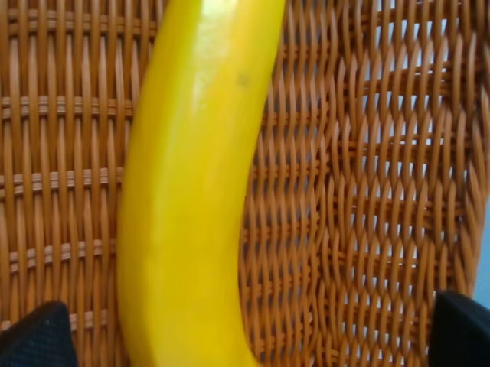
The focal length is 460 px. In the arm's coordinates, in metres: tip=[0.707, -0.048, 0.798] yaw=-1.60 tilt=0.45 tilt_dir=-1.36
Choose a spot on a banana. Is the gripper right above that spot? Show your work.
Banana: at (187, 199)
Spot straight below the gripper: (223, 265)
Error right in the image ≈ -0.011 m
Error up in the image ≈ 0.023 m
Image right, in the arm's axes = (cos(yaw), sin(yaw)) = (cos(-1.60), sin(-1.60)) = (-0.029, -1.000)
Image up, in the arm's axes = (-sin(yaw), cos(yaw)) = (1.000, -0.029)
Move = error right × image right + error up × image up = -0.011 × (-0.029, -1.000) + 0.023 × (1.000, -0.029) = (0.023, 0.010) m
New position = tip + move = (0.707, -0.048) + (0.023, 0.010) = (0.730, -0.038) m
Distance to move = √(0.023² + 0.010²) = 0.025 m
Lined up (within 0.02 m)? 0.025 ≥ 0.02, so no
